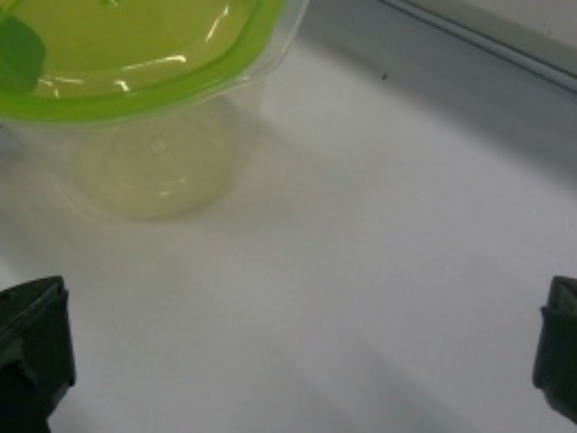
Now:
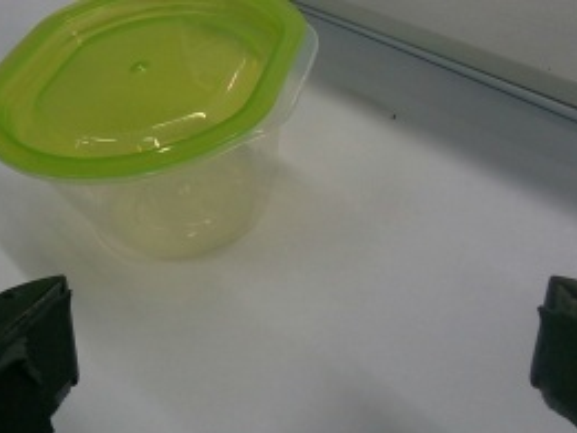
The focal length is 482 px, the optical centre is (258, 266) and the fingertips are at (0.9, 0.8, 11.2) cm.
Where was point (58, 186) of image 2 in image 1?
[16, 129]
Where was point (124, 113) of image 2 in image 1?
[92, 52]
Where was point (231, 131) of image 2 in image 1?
[213, 76]
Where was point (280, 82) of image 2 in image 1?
[269, 26]
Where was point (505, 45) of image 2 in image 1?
[503, 5]
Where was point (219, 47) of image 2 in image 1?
out of view
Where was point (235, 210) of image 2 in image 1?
[213, 170]
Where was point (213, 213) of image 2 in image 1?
[189, 172]
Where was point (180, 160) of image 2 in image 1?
[154, 106]
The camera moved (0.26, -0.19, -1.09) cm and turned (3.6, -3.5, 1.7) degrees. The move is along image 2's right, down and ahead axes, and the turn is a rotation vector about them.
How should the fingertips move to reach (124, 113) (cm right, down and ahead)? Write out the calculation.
Match in image 1: (92, 52)
Lens distortion: small
Without the rotation = (92, 52) rotated by (-3.6, 3.5, -1.7) degrees = (122, 95)
Shift in y = 95 − 113 = -18 px
Pixels from centre = 95 − 266 = -171 px
Depth = (focal length × move down − pixels from centre × move ahead) / shift = (482 × (-0.19) − (-171) × (-1.09)) / (-18) = (-91.58 − 186.39) / (-18) = -277.97 / (-18) = 15.4 cm
Right of the camera = (x − centre x) × depth / focal length = (124 − 258) × 15.4 / 482 = -4.3 cm
Down from the camera = (y − centre y) × depth / focal length = (113 − 266) × 15.4 / 482 = -4.9 cm
From the fingertips = (right, down, depth) − fingertips = (-4.3, -4.9, 15.4) − (0.9, 0.8, 11.2) = (-5.2, -5.7, 4.2) cm
Would closing now pinch that exact spot? no
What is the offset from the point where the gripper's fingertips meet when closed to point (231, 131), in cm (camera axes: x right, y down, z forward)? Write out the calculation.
Match in image 1: (213, 76)
Lens distortion: small
Without the rotation = (213, 76) rotated by (-3.6, 3.5, -1.7) degrees = (238, 112)
Shift in y = 112 − 131 = -19 px
Pixels from centre = 112 − 266 = -154 px
Depth = (focal length × move down − pixels from centre × move ahead) / shift = (482 × (-0.19) − (-154) × (-1.09)) / (-19) = (-91.58 − 167.86) / (-19) = -259.44 / (-19) = 13.7 cm
Right of the camera = (x − centre x) × depth / focal length = (231 − 258) × 13.7 / 482 = -0.8 cm
Down from the camera = (y − centre y) × depth / focal length = (131 − 266) × 13.7 / 482 = -3.8 cm
From the fingertips = (right, down, depth) − fingertips = (-0.8, -3.8, 13.7) − (0.9, 0.8, 11.2) = (-1.7, -4.6, 2.5) cm
Would closing now pinch that exact spot? no
